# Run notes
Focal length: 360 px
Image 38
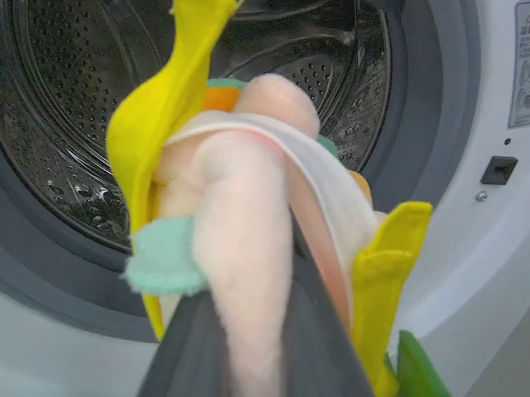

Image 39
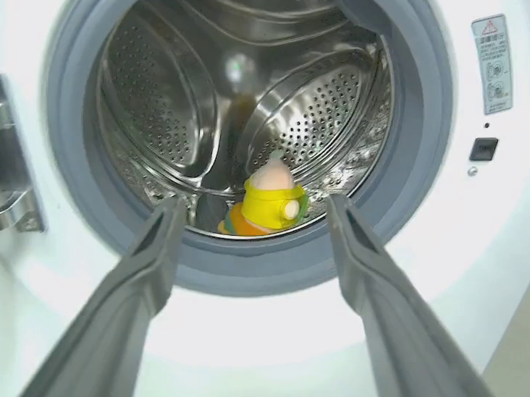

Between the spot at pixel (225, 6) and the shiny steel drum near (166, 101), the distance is 192 mm.
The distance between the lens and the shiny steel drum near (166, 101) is 634 mm.
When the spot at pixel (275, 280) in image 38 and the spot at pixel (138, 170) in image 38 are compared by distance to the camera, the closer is the spot at pixel (275, 280) in image 38.
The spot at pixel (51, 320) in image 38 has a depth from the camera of 255 mm.
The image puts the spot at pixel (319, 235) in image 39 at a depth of 421 mm.
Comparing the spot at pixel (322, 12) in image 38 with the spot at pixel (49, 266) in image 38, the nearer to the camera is the spot at pixel (49, 266) in image 38.
